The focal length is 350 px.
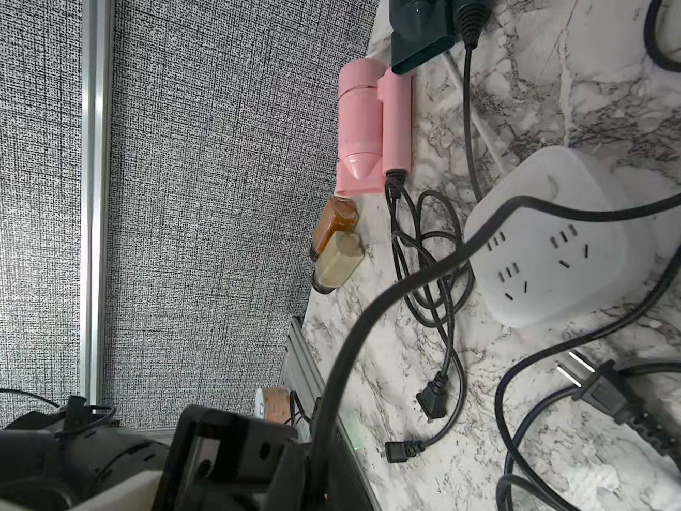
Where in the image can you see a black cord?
[369, 309]

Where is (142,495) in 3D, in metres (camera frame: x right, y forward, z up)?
(-0.067, 0.110, -0.076)

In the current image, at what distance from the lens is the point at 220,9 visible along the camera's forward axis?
546mm

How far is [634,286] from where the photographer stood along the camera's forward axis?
21.0 centimetres

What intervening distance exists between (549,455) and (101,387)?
0.768m

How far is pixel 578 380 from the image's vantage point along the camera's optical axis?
0.737 feet

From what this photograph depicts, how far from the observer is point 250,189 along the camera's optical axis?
0.653 meters

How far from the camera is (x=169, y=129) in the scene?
570mm

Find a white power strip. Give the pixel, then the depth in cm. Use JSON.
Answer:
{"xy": [558, 239], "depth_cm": 22.9}

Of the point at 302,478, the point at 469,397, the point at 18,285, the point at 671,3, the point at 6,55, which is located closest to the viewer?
the point at 302,478

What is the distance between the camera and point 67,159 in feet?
1.735

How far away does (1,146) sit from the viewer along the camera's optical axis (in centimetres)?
49.3

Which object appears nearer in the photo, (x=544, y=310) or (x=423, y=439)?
(x=544, y=310)

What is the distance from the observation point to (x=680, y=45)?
0.212m

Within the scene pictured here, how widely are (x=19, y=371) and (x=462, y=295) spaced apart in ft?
2.579

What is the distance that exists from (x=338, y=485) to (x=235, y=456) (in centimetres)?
7.1

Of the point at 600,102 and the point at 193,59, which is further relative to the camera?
the point at 193,59

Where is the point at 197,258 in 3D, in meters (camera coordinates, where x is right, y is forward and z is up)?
(-0.281, 0.658, -0.006)

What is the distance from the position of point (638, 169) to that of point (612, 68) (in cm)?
6.9
